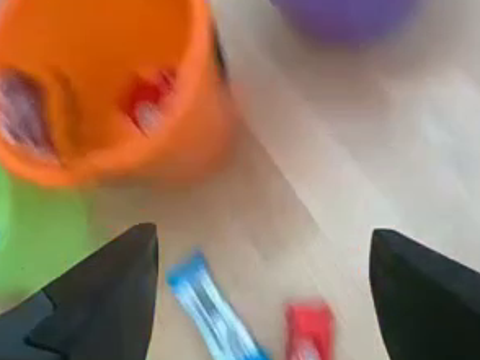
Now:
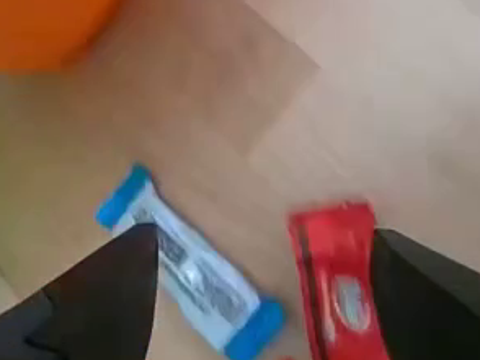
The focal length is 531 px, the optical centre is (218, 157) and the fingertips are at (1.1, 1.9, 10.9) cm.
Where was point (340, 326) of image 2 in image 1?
out of view
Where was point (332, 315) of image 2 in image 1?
out of view
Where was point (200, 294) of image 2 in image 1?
[222, 339]
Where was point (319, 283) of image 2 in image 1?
[295, 345]
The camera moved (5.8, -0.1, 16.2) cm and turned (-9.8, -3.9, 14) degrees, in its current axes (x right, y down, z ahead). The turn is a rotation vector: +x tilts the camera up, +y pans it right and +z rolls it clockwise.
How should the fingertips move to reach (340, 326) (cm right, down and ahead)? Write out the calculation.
In image 1: out of view, so can't triangulate
Depth by eye ≈ 18.5 cm
Right of the camera = (x - centre x) * depth / focal length = (340 - 218) * 18.5 / 531 = 4.3 cm
Down from the camera = (y - centre y) * depth / focal length = (326 - 157) * 18.5 / 531 = 5.9 cm
From the fingertips = (right, down, depth) - fingertips = (4.3, 5.9, 18.5) - (1.1, 1.9, 10.9) = (3.2, 4.0, 7.6) cm
If I closed now, would that point be between the fingertips? no
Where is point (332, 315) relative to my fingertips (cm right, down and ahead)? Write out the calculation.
In image 1: out of view, so can't triangulate
Depth by eye ≈ 18.5 cm
Right of the camera = (x - centre x) * depth / focal length = (332 - 218) * 18.5 / 531 = 4.0 cm
Down from the camera = (y - centre y) * depth / focal length = (315 - 157) * 18.5 / 531 = 5.5 cm
From the fingertips = (right, down, depth) - fingertips = (4.0, 5.5, 18.5) - (1.1, 1.9, 10.9) = (2.9, 3.6, 7.6) cm
If I closed now, would that point be between the fingertips? no
